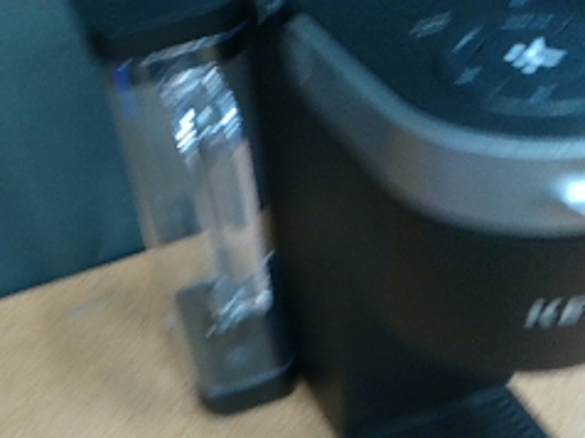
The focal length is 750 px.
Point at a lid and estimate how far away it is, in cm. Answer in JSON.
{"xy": [124, 30], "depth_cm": 33.6}
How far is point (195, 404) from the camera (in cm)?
56.2
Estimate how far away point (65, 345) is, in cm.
62.6
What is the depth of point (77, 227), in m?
0.675
